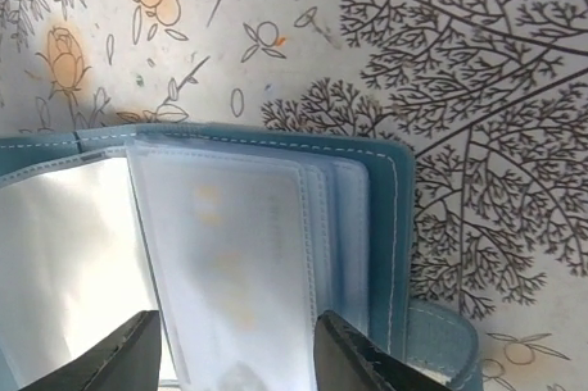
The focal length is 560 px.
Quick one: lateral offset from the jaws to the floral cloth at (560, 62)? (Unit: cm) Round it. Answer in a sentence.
Relative to the jaws, the side-to-side position of the floral cloth at (560, 62) is 6 cm to the right.
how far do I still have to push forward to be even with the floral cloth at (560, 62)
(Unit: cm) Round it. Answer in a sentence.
The remaining forward travel before the fingers are even with the floral cloth at (560, 62) is 1 cm.
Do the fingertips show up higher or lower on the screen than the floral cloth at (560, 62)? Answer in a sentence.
The fingertips are lower in the 2D image.
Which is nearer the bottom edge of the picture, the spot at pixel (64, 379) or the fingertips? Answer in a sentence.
The spot at pixel (64, 379) is nearer the bottom of the picture than the fingertips.
